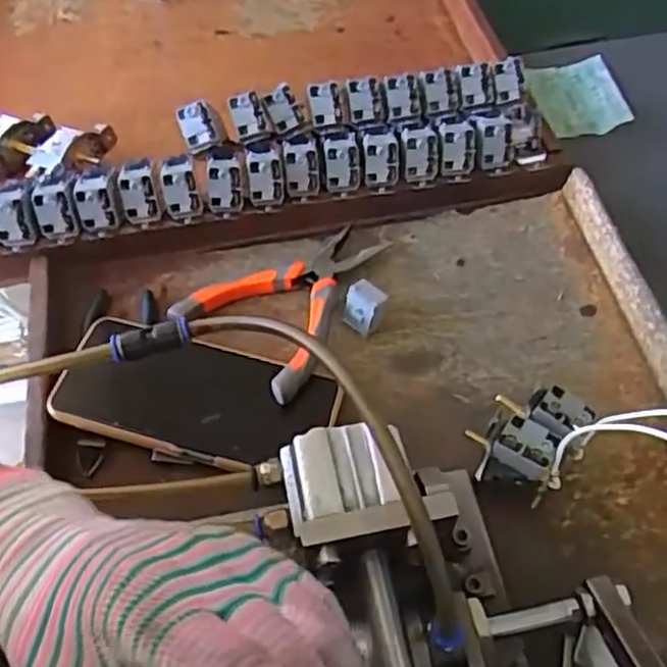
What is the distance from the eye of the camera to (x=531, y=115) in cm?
54.3

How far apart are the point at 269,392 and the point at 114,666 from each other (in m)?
0.235

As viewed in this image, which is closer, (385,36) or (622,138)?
(622,138)

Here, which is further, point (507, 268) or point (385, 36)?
point (385, 36)

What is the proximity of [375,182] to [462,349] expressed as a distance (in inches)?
5.33

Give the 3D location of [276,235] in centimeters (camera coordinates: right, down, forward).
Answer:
(-4.1, -7.2, 52.0)

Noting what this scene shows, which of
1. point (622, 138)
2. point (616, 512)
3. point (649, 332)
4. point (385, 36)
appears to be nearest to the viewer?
point (616, 512)

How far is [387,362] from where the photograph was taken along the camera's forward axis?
1.527ft

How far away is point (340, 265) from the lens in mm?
492

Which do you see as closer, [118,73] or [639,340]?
[639,340]

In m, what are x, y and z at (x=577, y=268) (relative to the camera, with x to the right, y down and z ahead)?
(0.173, -0.046, 0.506)

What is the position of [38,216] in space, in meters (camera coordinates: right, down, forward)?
(-0.195, -0.077, 0.471)

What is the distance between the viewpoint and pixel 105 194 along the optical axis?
1.547ft

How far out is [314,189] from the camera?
0.503 metres

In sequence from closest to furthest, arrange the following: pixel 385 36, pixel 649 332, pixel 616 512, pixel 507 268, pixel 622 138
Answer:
pixel 616 512 < pixel 649 332 < pixel 507 268 < pixel 622 138 < pixel 385 36

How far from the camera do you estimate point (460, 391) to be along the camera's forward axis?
454mm

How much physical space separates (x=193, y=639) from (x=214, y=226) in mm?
350

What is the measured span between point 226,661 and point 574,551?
0.276 meters

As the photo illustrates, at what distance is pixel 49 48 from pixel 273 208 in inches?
12.34

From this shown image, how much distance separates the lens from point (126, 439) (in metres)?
0.417

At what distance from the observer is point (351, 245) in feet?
1.679

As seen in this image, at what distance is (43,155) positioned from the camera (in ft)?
1.770

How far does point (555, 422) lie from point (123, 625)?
25.2cm
